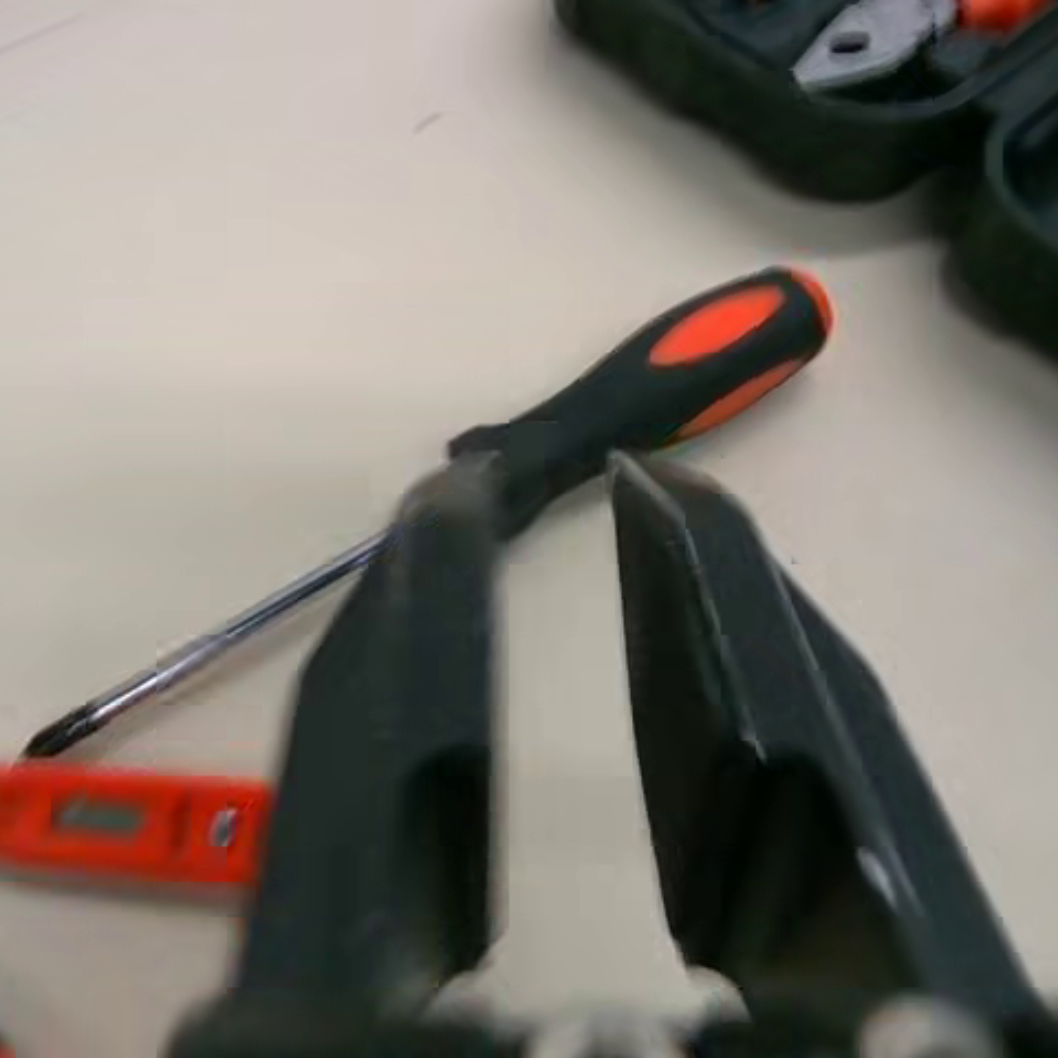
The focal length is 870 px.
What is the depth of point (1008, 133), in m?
0.205
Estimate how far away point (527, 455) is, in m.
0.185
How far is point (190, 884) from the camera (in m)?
0.158
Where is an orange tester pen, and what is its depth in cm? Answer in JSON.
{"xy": [47, 814], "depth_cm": 15.9}
